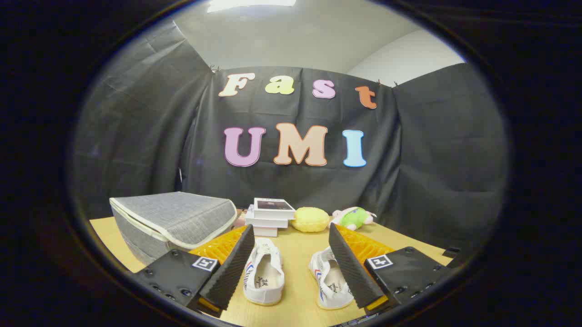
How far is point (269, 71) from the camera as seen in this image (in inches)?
39.40

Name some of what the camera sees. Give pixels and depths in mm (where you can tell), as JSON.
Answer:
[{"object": "grey fabric storage box", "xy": [170, 222]}, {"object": "yellow plush", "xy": [310, 219], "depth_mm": 568}]

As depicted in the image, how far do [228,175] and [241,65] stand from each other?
120.1 cm

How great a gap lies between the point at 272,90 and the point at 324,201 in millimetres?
1028

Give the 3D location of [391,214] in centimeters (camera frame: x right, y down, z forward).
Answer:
(79.4, 42.2, 97.1)

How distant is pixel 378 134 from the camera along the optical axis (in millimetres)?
1007

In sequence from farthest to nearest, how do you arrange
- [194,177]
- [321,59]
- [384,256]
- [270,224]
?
1. [321,59]
2. [194,177]
3. [270,224]
4. [384,256]

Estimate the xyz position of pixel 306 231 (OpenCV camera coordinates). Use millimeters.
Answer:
(52, 300, 572)

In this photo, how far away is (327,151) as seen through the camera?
1.01 meters

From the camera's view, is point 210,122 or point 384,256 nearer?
point 384,256

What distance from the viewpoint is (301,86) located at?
3.287 feet

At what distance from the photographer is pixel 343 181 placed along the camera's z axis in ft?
3.28

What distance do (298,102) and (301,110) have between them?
71mm

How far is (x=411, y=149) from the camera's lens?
2.877 ft

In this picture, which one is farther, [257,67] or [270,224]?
[257,67]

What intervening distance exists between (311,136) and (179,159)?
3.376 feet

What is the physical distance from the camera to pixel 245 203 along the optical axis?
38.49 inches

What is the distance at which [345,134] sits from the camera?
1.01m
